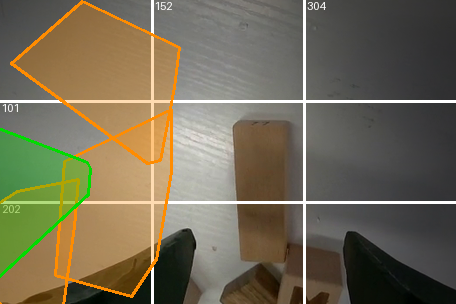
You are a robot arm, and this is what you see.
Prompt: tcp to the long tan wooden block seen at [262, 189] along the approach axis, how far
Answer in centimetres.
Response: 3 centimeters

